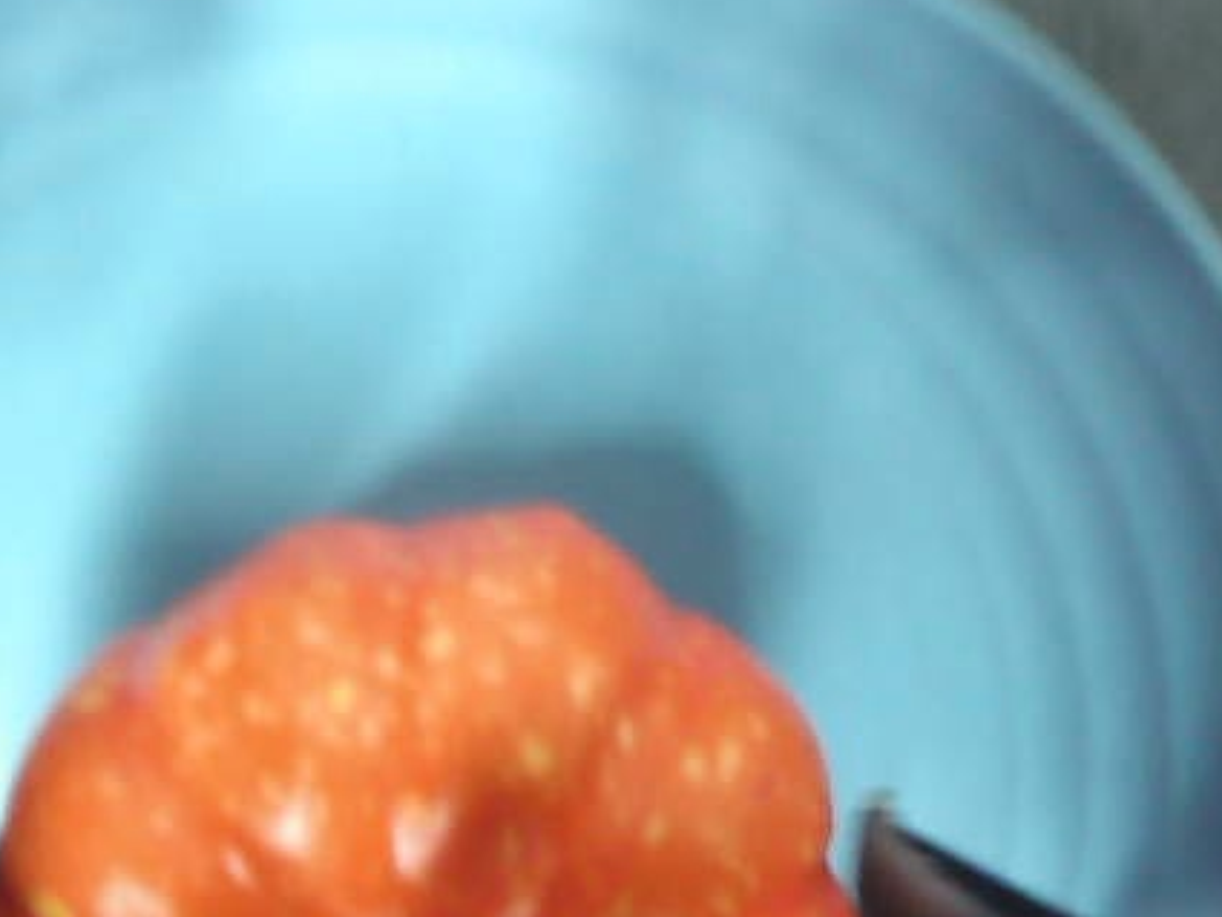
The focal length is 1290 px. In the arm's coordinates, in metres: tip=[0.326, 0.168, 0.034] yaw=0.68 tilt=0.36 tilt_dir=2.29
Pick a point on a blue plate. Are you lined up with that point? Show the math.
Blue plate: at (73, 251)
Where the gripper would land: (424, 844)
Error right in the picture ≈ -0.041 m
Error up in the picture ≈ 0.064 m
Picture right, in the arm's axes = (cos(yaw), sin(yaw)) = (cos(0.68), sin(0.68)) = (0.778, 0.629)
Picture up, in the arm's axes = (-sin(yaw), cos(yaw)) = (-0.629, 0.778)
Move = error right · picture right + error up · picture up = -0.041 · (0.778, 0.629) + 0.064 · (-0.629, 0.778) = (-0.072, 0.024) m
Goal = tip + move = (0.326, 0.168) + (-0.072, 0.024) = (0.254, 0.192) m
Length of the move = √((-0.072)² + 0.024²) = 0.076 m
Lined up (within 0.02 m)? 0.076 ≥ 0.02, so no
